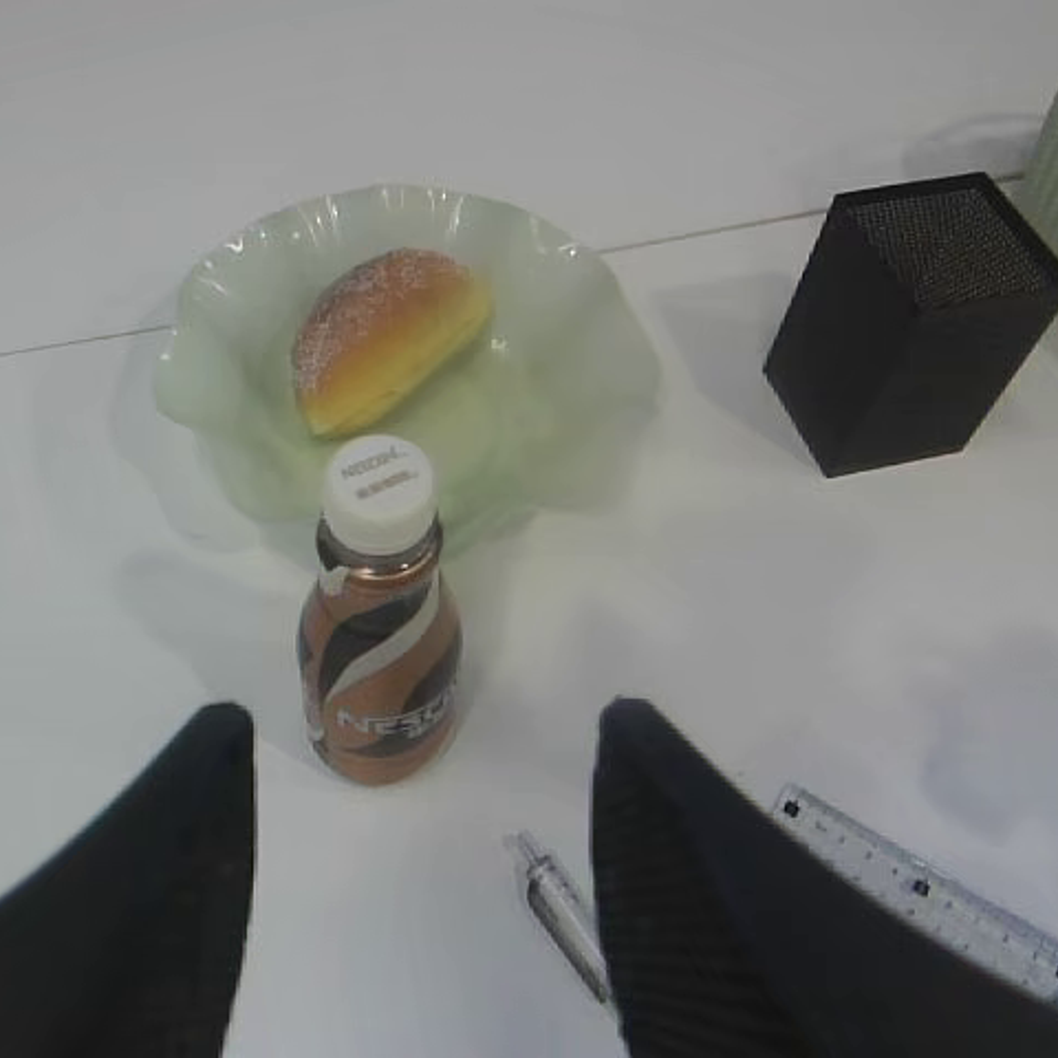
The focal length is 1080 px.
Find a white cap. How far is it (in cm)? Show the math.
Pixel: (382, 501)
Edge pixels: (379, 435), (379, 554)
Span in pixels = 554 - 435 = 119 px
Actual span ≈ 3.3 cm
Depth = focal length × actual span / span in pixels = 1080 × 3.3 / 119 = 29.9 cm
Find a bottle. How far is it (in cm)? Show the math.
Pixel: (382, 629)
Edge pixels: (303, 609), (455, 609)
Span in pixels = 455 - 303 = 152 px
Actual span ≈ 4.9 cm
Depth = focal length × actual span / span in pixels = 1080 × 4.9 / 152 = 34.8 cm
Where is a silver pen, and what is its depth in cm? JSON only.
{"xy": [552, 898], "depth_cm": 38.6}
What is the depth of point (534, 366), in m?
0.530
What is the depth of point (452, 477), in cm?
50.0
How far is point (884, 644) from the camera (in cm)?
45.7
